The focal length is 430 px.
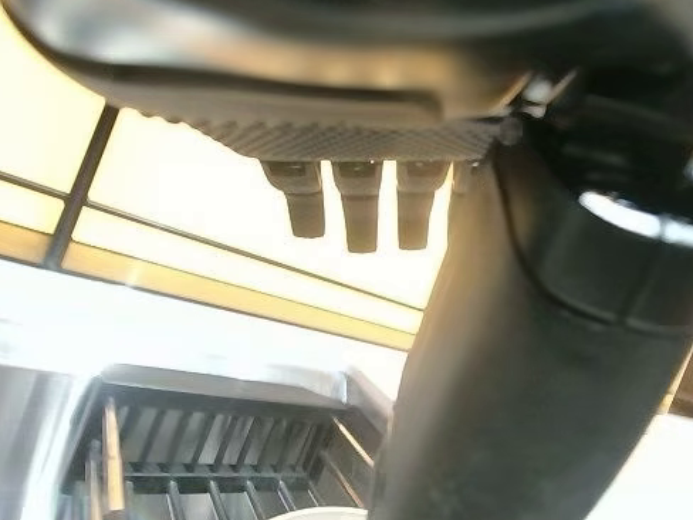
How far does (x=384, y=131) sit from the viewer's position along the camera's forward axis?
0.079 m

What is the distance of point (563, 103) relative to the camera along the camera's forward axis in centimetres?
5.3

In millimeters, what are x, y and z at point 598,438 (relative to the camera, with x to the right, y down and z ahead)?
(36, 26, 57)

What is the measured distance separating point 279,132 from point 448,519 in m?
0.078

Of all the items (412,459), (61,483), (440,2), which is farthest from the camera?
(61,483)

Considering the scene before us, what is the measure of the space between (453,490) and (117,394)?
0.332m

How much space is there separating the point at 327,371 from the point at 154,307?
0.169 m

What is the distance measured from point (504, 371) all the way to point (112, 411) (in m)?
0.346

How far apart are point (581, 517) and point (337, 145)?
80 mm

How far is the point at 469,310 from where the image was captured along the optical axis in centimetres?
6.3

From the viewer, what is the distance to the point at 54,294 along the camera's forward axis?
0.376m

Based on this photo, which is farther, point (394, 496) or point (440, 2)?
point (394, 496)

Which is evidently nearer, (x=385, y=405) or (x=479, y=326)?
(x=479, y=326)

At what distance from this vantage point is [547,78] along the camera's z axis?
0.052 m

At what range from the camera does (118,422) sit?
1.099 feet

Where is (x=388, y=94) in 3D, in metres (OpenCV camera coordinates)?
(0.006, -0.023, 0.061)

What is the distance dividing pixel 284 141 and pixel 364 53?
3.6 cm

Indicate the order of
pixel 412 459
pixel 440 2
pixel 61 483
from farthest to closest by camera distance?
pixel 61 483
pixel 412 459
pixel 440 2

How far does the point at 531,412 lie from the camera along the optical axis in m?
0.060

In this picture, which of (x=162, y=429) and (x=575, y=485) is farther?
(x=162, y=429)

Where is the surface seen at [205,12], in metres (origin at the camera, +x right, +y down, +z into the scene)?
(-0.014, -0.026, 0.049)

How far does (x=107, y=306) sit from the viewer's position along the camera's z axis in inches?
15.37

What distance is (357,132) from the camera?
0.082 m
